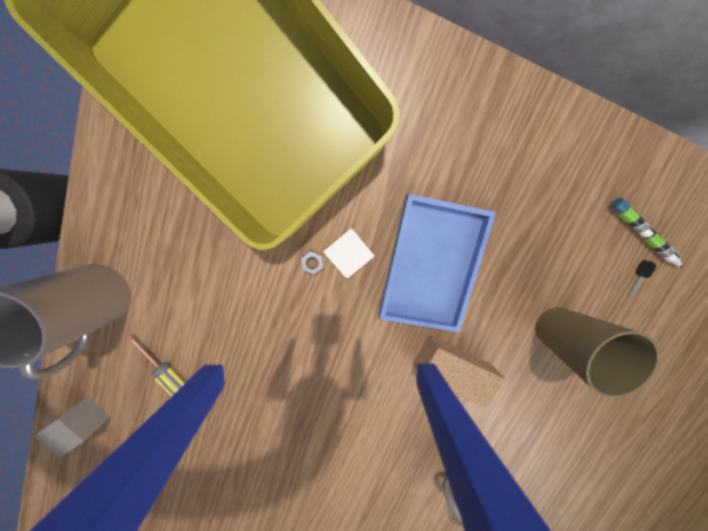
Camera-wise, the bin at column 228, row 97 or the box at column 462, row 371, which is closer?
The bin
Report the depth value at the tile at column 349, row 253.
Approximately 34.9 cm
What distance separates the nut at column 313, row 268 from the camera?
Approximately 34.3 cm
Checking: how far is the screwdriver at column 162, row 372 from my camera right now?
Approximately 35.6 cm
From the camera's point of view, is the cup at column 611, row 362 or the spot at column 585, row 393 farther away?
The spot at column 585, row 393
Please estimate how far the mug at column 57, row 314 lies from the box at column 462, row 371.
Approximately 44.8 cm
